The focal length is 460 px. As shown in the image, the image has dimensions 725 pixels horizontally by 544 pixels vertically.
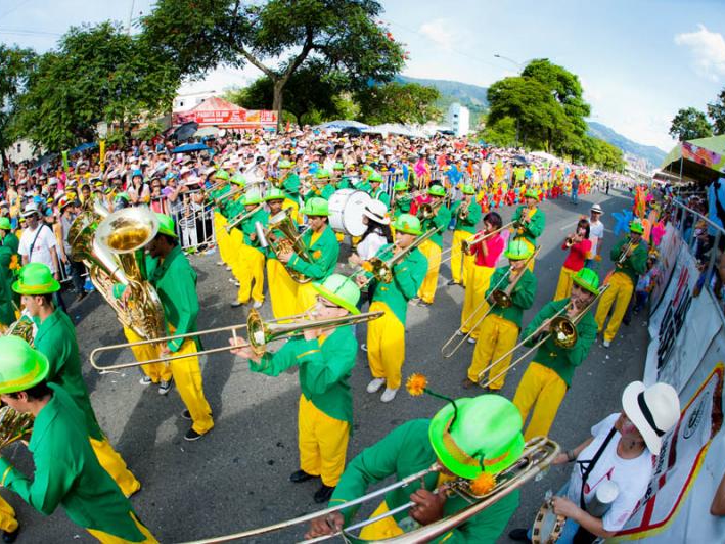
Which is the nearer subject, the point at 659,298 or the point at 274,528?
the point at 274,528

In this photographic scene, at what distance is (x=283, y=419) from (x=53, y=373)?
7.72 ft

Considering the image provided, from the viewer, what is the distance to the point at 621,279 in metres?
7.38

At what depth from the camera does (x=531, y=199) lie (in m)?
8.68

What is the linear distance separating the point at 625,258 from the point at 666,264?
7.21 ft

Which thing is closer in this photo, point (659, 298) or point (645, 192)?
point (659, 298)

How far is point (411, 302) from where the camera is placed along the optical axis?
8496mm

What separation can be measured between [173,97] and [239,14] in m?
18.2

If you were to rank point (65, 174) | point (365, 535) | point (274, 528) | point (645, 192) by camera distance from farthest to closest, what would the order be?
point (645, 192)
point (65, 174)
point (365, 535)
point (274, 528)

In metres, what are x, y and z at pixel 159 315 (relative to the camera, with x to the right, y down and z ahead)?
(-1.86, 0.40, 4.11)

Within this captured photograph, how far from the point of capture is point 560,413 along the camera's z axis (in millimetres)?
5488

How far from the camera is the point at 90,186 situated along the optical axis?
10.1 metres

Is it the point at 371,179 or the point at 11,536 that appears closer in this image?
the point at 11,536

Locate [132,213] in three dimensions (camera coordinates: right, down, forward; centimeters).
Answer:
(-220, -56, 430)

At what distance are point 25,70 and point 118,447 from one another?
26.8 meters

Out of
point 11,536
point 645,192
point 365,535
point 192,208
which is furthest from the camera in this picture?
point 645,192

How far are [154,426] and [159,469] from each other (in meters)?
0.67

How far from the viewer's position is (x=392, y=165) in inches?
649

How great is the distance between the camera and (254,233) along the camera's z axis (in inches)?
269

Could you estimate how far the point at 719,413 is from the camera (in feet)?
10.3

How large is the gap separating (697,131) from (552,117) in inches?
608

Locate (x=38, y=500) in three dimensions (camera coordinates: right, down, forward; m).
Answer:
(-1.75, 1.23, 2.41)

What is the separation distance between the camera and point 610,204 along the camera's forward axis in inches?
1172
